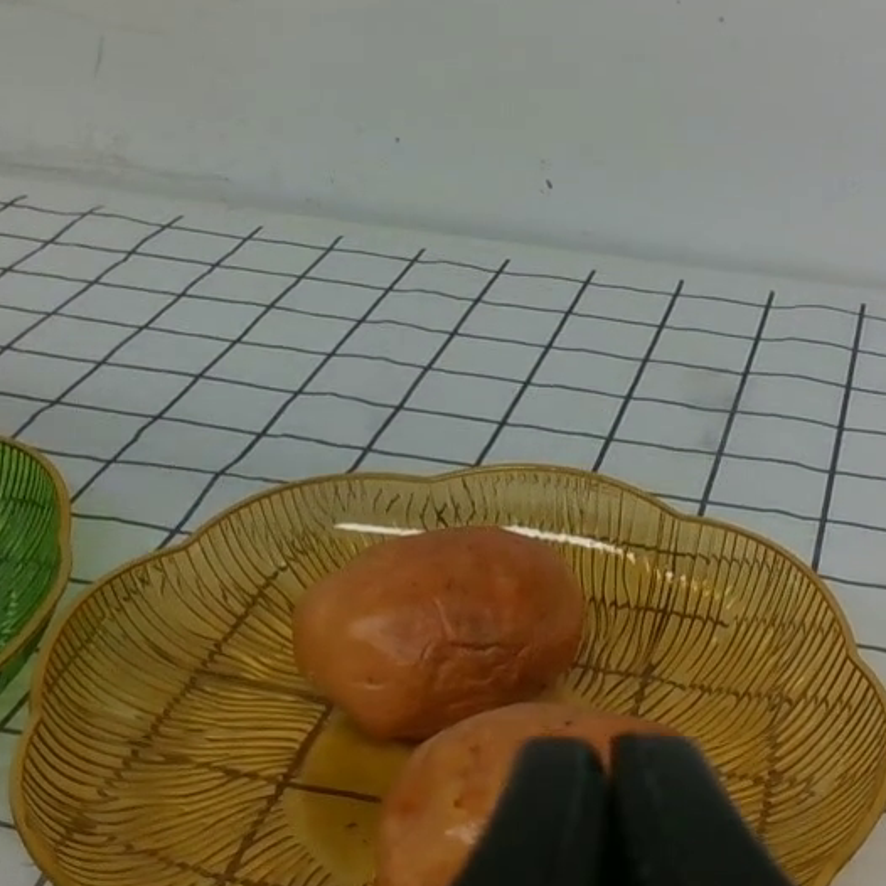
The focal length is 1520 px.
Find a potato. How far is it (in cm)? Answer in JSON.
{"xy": [438, 625], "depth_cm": 46.1}
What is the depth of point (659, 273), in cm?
83.7
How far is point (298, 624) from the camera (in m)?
0.472
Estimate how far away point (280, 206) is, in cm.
89.9
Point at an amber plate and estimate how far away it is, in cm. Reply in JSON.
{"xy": [192, 777], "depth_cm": 47.2}
